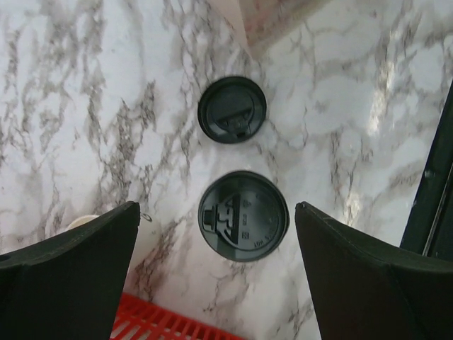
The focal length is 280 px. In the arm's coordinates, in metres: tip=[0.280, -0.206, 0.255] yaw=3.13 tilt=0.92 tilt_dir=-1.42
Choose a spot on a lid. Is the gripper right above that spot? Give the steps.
Lid: at (243, 210)
Spot straight below the gripper: (248, 196)
Error right in the picture ≈ -0.006 m
Error up in the picture ≈ -0.013 m
Picture right, in the arm's axes = (cos(yaw), sin(yaw)) = (cos(3.13), sin(3.13)) = (-1.000, 0.012)
Picture up, in the arm's axes = (-sin(yaw), cos(yaw)) = (-0.012, -1.000)
Move = error right × picture right + error up × picture up = -0.006 × (-1.000, 0.012) + (-0.013) × (-0.012, -1.000) = (0.006, 0.013) m
New position = tip + move = (0.280, -0.206) + (0.006, 0.013) = (0.286, -0.193) m
Length of the move = √(0.006² + 0.013²) = 0.014 m
Lined up (within 0.02 m)? 0.014 < 0.02, so yes
